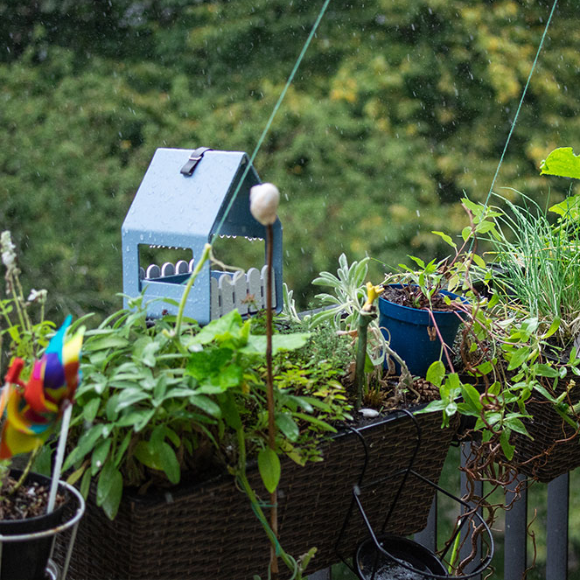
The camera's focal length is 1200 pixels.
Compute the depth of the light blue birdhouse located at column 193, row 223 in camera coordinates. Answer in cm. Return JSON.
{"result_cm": 158.6}
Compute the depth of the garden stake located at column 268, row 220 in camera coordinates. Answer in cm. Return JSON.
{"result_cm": 131.8}
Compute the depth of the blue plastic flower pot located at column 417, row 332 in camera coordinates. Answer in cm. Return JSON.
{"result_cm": 173.3}
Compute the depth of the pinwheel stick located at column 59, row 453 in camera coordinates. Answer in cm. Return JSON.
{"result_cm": 129.2}
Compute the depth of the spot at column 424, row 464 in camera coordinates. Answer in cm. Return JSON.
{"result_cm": 168.3}
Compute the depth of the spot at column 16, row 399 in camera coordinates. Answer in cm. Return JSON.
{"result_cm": 126.2}
